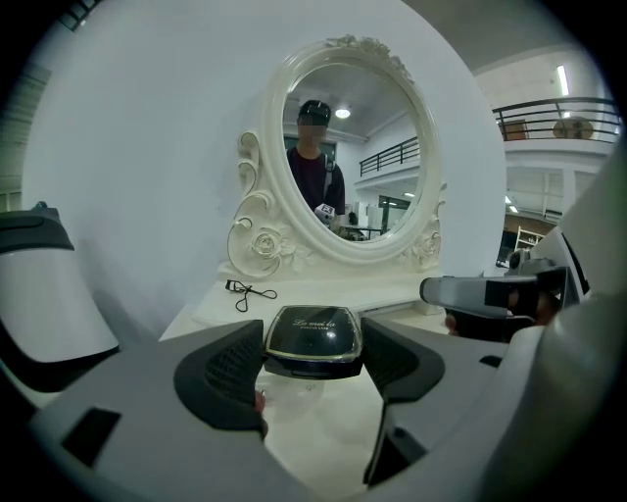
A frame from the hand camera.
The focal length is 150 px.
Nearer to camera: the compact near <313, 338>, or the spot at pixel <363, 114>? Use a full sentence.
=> Looking at the compact near <313, 338> and the spot at pixel <363, 114>, the camera sits closer to the compact near <313, 338>.
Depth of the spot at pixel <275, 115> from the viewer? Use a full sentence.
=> The spot at pixel <275, 115> has a depth from the camera of 0.241 m.
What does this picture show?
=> It shows a wide-angle view from a gripper reaching towards a dark case on a white vanity with a decorative mirror.
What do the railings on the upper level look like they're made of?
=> They look like they're made of dark metal.
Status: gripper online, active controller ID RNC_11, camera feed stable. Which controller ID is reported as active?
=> The active controller ID is RNC_11.
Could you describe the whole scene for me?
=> A gripper's jaws are positioned around a dark, glossy case at a white dressing table with an ornate oval mirror. The mirror reflects a person in a cap and dark top, with a bright indoor space behind them. A railed upper level is visible off to the right.
